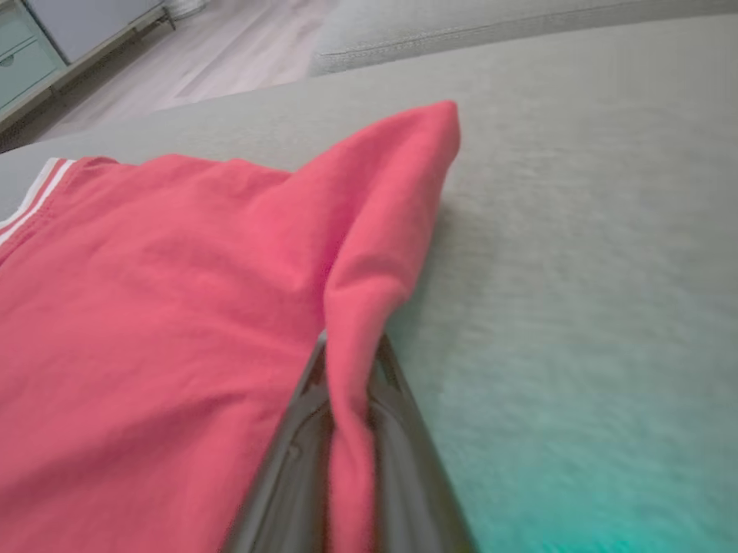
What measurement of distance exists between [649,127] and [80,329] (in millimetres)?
211

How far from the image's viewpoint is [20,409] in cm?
10.0

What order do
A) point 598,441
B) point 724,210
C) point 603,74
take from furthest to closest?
point 603,74 → point 724,210 → point 598,441

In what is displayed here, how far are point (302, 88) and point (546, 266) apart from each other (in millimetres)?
213

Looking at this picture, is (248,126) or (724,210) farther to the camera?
(248,126)

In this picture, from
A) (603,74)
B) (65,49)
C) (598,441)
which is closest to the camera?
(598,441)

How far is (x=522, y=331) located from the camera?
10.2 centimetres

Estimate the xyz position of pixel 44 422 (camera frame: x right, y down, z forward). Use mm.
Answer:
(-90, 40, 95)

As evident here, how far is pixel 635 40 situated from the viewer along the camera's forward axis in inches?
7.94

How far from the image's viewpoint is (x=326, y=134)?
0.662ft

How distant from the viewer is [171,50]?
2126 mm

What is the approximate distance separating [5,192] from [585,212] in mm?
399

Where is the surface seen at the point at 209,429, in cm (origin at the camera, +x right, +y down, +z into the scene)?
(-3.9, 3.7, 8.7)

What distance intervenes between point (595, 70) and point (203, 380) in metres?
0.213

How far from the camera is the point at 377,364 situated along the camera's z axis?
0.276ft

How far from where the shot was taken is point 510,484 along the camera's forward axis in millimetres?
80

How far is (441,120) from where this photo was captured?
4.55 inches

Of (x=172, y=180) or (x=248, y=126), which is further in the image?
(x=248, y=126)

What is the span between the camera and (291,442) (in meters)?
0.064

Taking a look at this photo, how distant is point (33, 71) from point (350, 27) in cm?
203.3

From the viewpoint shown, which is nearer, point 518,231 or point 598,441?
point 598,441

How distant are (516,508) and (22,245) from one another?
0.696ft

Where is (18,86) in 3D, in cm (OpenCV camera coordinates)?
(-155.2, -85.2, 159.7)
